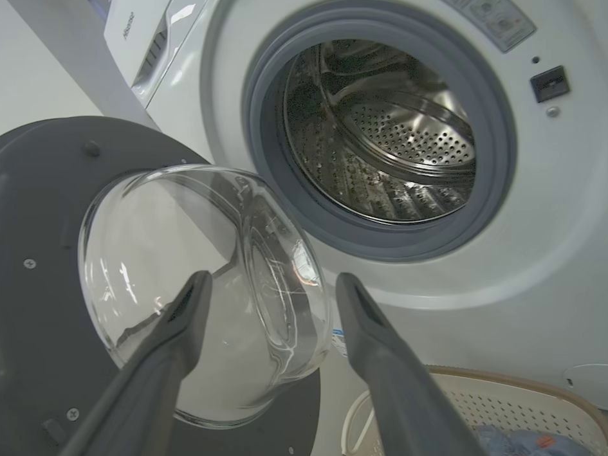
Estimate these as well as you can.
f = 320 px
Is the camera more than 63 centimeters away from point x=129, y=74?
No
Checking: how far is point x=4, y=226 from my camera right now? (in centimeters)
17.6 centimeters
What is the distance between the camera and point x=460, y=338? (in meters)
0.463 meters
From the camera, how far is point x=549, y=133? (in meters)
0.263 meters
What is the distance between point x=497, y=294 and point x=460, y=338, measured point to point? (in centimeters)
10.9 centimeters
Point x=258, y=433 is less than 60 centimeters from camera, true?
Yes
